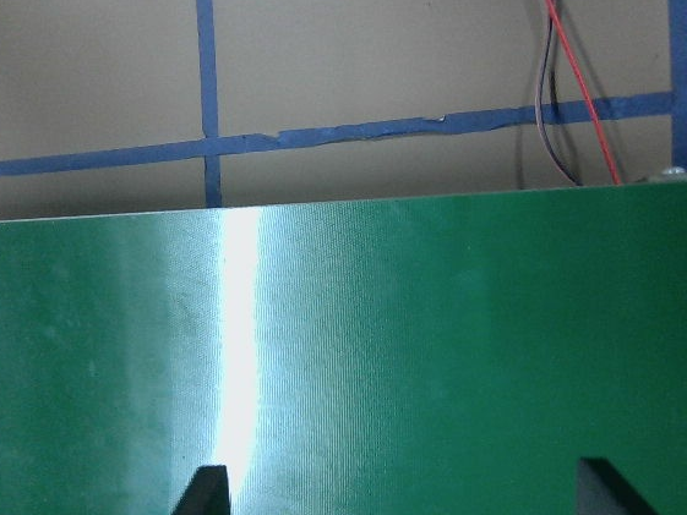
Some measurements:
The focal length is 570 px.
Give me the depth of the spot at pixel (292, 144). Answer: around 12.1 inches
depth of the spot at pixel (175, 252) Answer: around 9.8 inches
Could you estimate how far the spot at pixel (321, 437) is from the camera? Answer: around 9.1 inches
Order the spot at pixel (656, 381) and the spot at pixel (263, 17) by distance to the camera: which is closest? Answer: the spot at pixel (656, 381)
